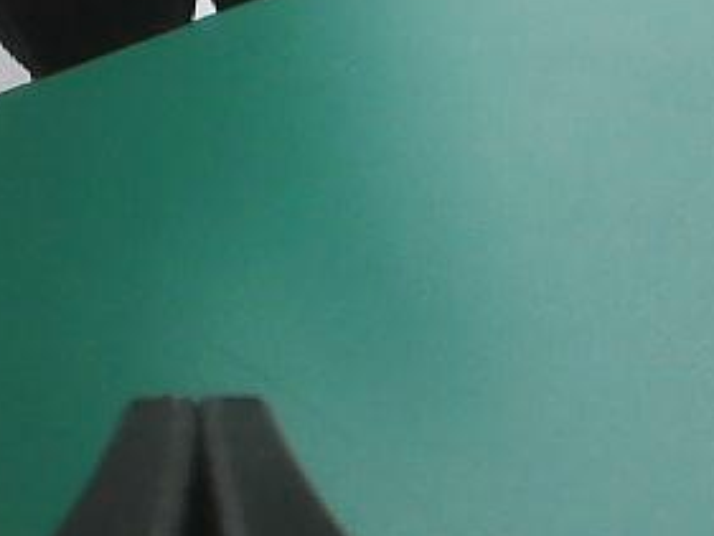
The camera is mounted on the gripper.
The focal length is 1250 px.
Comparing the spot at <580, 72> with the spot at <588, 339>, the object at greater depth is the spot at <580, 72>.
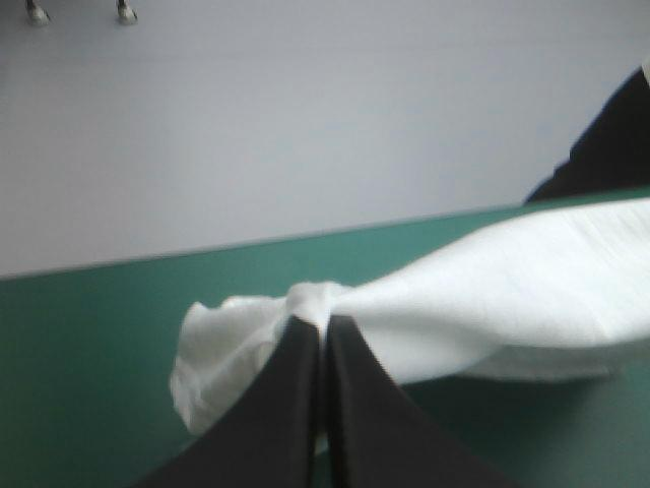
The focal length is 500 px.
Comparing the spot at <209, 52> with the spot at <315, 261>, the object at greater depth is the spot at <209, 52>.
